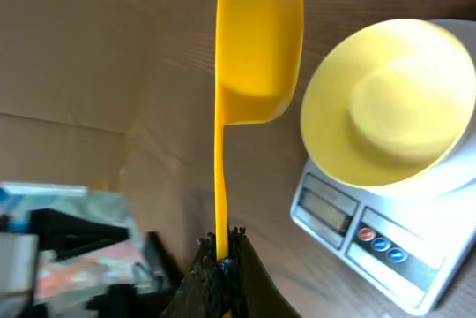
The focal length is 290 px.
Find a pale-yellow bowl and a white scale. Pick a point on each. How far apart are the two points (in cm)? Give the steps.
Pale-yellow bowl: at (390, 96), depth ≈ 23.0 cm
White scale: at (402, 238), depth ≈ 23.0 cm
Difference across the image ≈ 11.6 cm
Depth difference = 23.0 - 23.0 = 0.0 cm
Straight-line distance = √(difference across the image² + depth difference²) = √(11.6² + 0.0²) = 11.6 cm
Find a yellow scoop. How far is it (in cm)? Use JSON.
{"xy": [259, 27], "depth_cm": 10.0}
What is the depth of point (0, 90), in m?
0.731
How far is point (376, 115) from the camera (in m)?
0.240
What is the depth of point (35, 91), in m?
0.767
